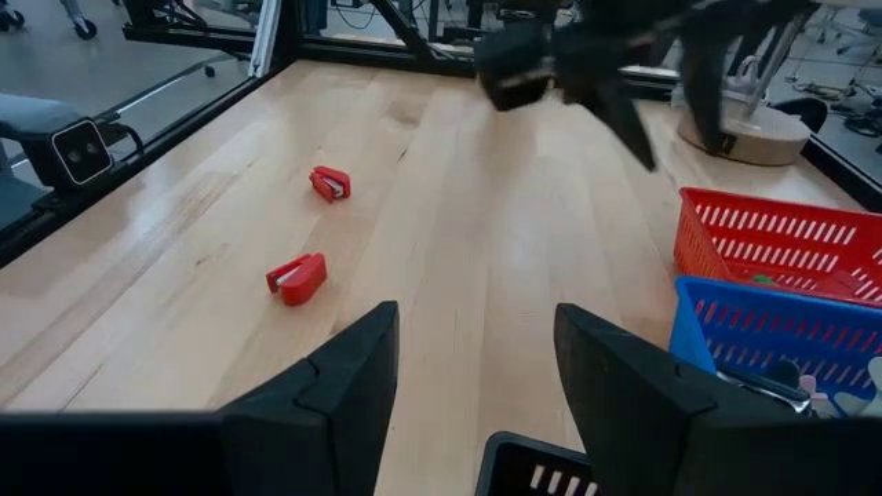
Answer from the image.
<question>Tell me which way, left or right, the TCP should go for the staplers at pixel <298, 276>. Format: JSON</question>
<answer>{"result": "left"}</answer>
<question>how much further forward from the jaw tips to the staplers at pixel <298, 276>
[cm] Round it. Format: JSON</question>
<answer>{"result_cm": 17}</answer>
